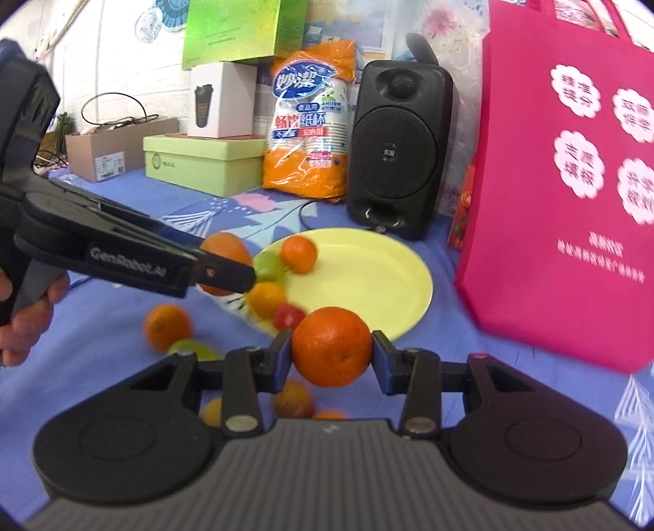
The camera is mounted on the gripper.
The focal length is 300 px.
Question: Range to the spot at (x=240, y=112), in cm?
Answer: approx. 56.4cm

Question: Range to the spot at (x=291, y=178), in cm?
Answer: approx. 51.8cm

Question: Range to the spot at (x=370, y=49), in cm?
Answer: approx. 48.9cm

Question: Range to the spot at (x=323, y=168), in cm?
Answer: approx. 49.6cm

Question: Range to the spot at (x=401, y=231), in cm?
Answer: approx. 42.8cm

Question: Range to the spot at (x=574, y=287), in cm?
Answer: approx. 23.9cm

